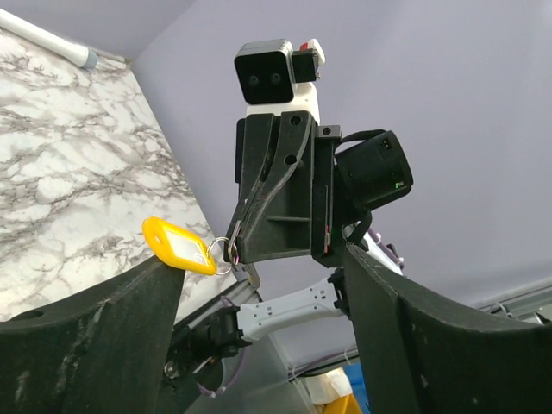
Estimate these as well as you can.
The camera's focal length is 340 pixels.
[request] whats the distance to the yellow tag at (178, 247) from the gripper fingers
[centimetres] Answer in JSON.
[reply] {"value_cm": 3.9}
